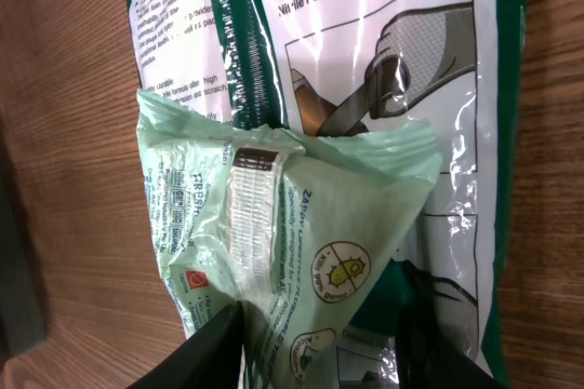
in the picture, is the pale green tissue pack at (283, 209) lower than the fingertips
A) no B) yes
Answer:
A
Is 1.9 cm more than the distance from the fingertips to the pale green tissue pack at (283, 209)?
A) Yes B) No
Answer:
B
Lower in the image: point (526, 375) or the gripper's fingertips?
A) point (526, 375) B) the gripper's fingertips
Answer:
A
